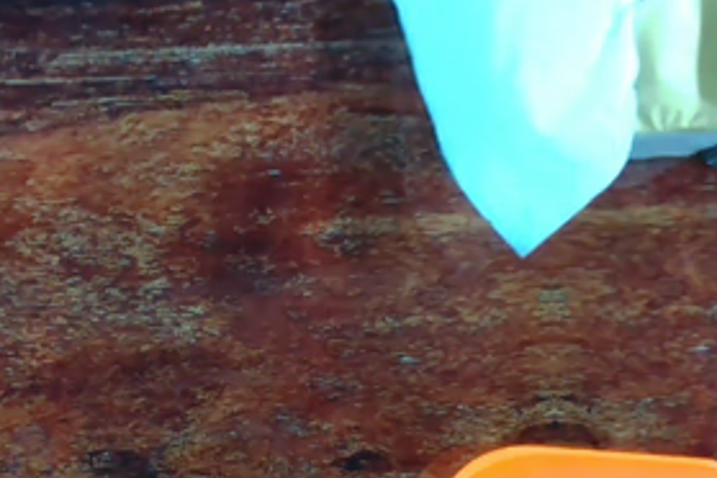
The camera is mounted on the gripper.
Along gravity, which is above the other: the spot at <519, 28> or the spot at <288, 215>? spot at <519, 28>
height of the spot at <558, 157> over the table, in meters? 0.068
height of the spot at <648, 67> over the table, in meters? 0.056
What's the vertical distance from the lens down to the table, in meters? 0.444
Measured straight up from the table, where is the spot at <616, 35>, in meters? 0.067
